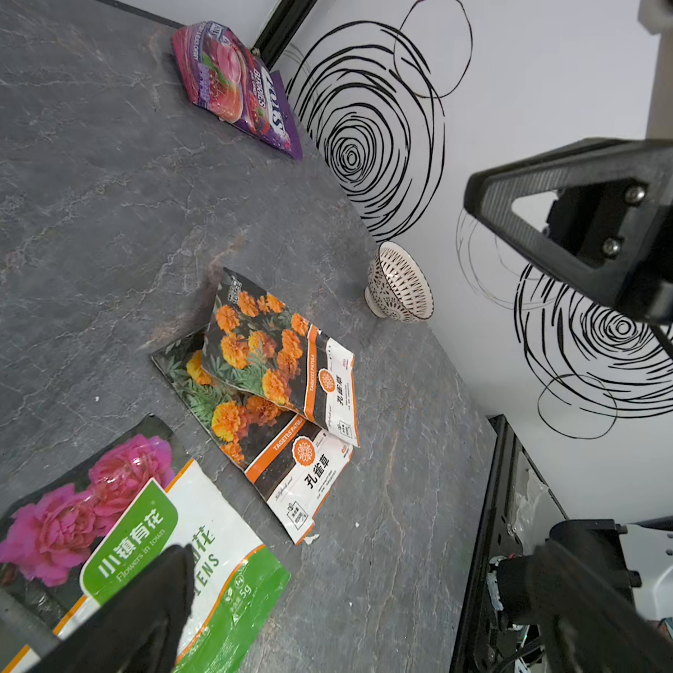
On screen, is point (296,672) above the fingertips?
No.

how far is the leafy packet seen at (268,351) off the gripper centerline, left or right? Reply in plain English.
The left-right offset of the leafy packet seen at (268,351) with respect to the end effector is 8.2 centimeters to the left.

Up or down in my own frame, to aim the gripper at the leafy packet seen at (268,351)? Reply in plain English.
To aim directly at the leafy packet seen at (268,351), the end effector must shift, in its own frame, down.

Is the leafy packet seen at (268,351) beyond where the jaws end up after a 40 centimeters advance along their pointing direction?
No

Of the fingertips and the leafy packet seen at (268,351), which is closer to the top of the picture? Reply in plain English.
The leafy packet seen at (268,351) is closer to the top edge than the fingertips.

